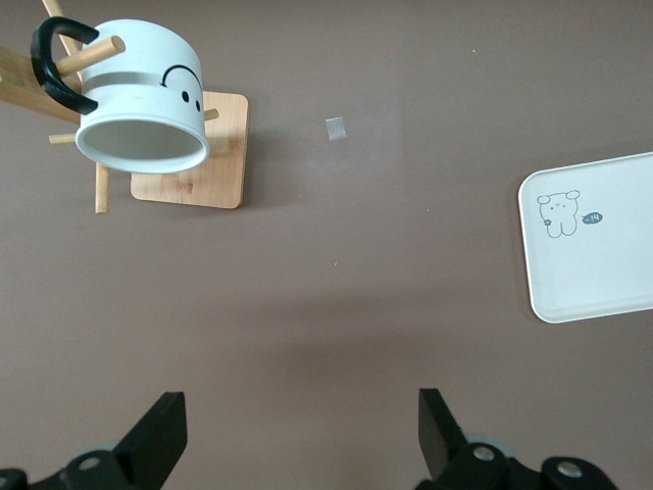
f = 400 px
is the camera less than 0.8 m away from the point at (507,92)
Yes.
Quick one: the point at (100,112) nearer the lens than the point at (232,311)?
Yes.
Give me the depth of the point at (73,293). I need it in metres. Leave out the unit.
0.593
